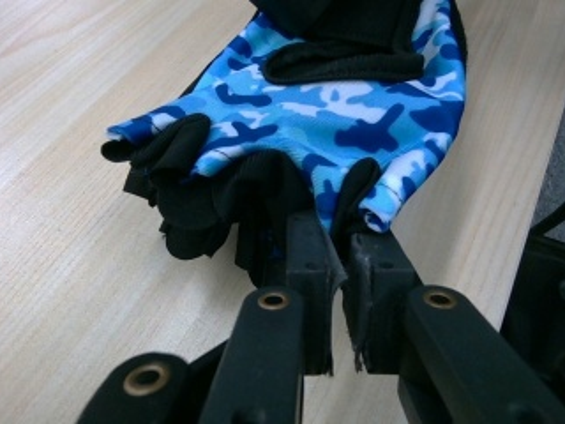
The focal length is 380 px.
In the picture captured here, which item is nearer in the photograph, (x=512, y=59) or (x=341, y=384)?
(x=341, y=384)

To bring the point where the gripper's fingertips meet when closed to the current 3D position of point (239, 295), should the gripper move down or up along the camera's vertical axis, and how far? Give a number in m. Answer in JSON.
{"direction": "down", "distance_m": 0.022}

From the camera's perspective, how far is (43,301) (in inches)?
5.32

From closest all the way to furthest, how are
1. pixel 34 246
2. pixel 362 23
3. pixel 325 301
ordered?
pixel 325 301 < pixel 362 23 < pixel 34 246

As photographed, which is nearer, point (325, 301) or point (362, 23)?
point (325, 301)

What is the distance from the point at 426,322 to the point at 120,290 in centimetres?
10.9

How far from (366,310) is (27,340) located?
0.382ft

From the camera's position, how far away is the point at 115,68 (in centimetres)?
19.5

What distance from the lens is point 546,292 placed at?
19.9 cm

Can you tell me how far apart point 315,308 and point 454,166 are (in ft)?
0.346

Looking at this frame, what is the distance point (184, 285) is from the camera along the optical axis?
0.134 meters

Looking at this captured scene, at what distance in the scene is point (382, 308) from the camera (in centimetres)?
7.3

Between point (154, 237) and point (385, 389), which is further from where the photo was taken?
point (154, 237)

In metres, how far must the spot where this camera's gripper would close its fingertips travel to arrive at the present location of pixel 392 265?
0.038

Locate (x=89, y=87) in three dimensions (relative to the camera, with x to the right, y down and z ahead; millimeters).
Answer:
(-94, -61, 189)

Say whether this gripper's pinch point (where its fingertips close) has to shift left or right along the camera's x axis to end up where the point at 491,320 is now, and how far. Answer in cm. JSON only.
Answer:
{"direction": "right", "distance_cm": 5.1}

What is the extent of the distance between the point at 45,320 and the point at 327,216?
0.106 meters

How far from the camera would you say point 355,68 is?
94 millimetres

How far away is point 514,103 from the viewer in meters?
0.164

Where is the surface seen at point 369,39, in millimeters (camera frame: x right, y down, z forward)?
(23, -45, 99)

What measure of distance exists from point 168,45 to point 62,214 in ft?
0.342

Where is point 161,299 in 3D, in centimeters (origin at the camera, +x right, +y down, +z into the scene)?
(-4.1, 3.0, 13.2)

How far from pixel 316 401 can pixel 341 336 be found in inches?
0.97

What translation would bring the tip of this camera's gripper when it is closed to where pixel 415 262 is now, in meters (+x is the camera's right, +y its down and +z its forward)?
(0.031, 0.011, 0.020)

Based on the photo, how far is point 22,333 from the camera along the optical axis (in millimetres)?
130

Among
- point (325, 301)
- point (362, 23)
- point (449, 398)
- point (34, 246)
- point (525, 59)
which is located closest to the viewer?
point (449, 398)

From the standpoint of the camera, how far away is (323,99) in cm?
8.7
